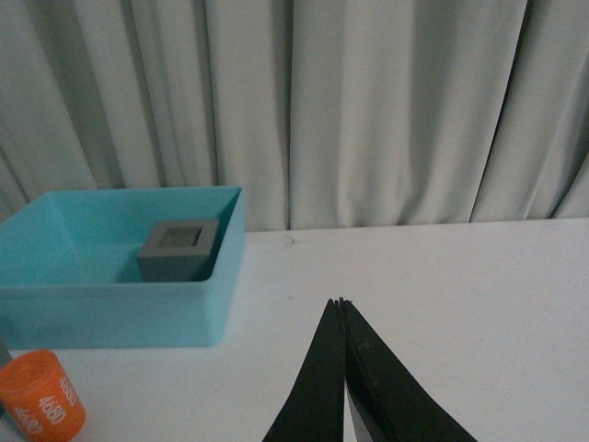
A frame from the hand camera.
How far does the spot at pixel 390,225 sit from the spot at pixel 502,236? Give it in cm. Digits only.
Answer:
18.6
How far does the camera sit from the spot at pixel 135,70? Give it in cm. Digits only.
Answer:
49.7
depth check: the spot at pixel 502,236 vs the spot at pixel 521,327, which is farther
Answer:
spot at pixel 502,236
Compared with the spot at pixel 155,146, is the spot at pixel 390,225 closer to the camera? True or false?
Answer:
False
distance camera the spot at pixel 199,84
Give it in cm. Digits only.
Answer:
50.0
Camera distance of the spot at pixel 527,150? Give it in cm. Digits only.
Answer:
56.7
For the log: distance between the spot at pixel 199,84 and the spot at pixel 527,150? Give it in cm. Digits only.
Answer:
50.5
